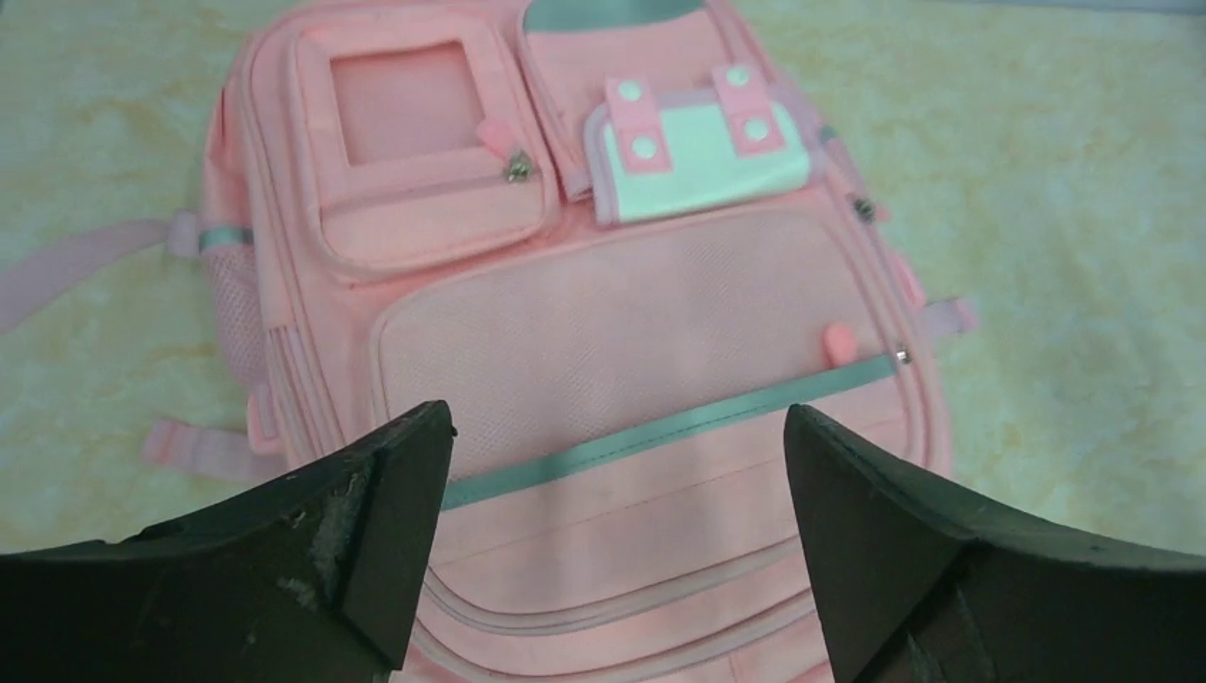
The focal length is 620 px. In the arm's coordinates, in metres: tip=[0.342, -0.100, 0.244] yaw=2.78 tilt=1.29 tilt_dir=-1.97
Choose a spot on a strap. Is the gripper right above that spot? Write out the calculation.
Strap: at (206, 451)
Going straight down, the gripper lands at: (570, 497)
Offset right in the image ≈ -0.196 m
Offset up in the image ≈ 0.039 m
Image right, in the arm's axes = (cos(yaw), sin(yaw)) = (cos(2.78), sin(2.78)) = (-0.935, 0.354)
Image up, in the arm's axes = (-sin(yaw), cos(yaw)) = (-0.354, -0.935)
Move = offset right × image right + offset up × image up = -0.196 × (-0.935, 0.354) + 0.039 × (-0.354, -0.935) = (0.169, -0.106) m
Goal = tip + move = (0.342, -0.100) + (0.169, -0.106) = (0.511, -0.206) m
Length of the move = √(0.169² + (-0.106)²) = 0.199 m
Lined up (within 0.02 m)? 0.199 ≥ 0.02, so no
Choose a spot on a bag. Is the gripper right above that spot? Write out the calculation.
Bag: at (542, 216)
Going straight down, the gripper lands at: (570, 497)
Offset right in the image ≈ -0.018 m
Offset up in the image ≈ 0.122 m
Image right, in the arm's axes = (cos(yaw), sin(yaw)) = (cos(2.78), sin(2.78)) = (-0.935, 0.354)
Image up, in the arm's axes = (-sin(yaw), cos(yaw)) = (-0.354, -0.935)
Move = offset right × image right + offset up × image up = -0.018 × (-0.935, 0.354) + 0.122 × (-0.354, -0.935) = (-0.026, -0.120) m
Goal = tip + move = (0.342, -0.100) + (-0.026, -0.120) = (0.316, -0.220) m
Length of the move = √((-0.026)² + (-0.120)²) = 0.123 m
Lined up (within 0.02 m)? 0.123 ≥ 0.02, so no
